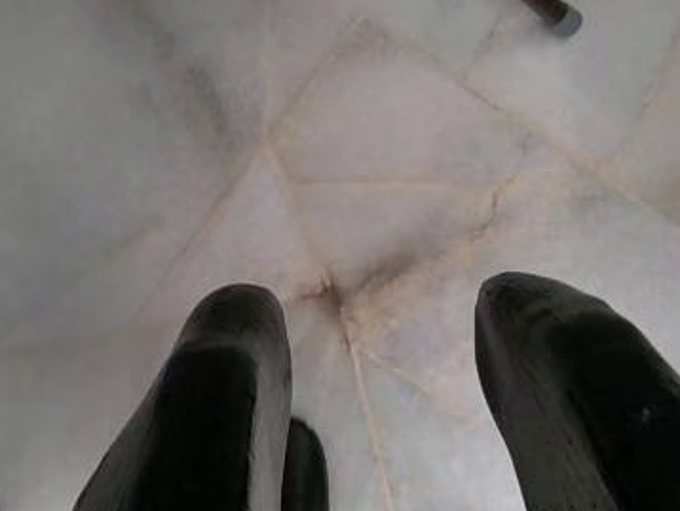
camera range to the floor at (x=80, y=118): 64.7 cm
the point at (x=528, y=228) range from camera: 66.0 cm
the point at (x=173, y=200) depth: 64.4 cm
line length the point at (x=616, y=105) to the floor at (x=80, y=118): 46.9 cm
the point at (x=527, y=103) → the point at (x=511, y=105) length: 1.4 cm
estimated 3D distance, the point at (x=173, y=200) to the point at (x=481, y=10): 32.0 cm
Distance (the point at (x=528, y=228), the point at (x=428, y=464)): 21.5 cm
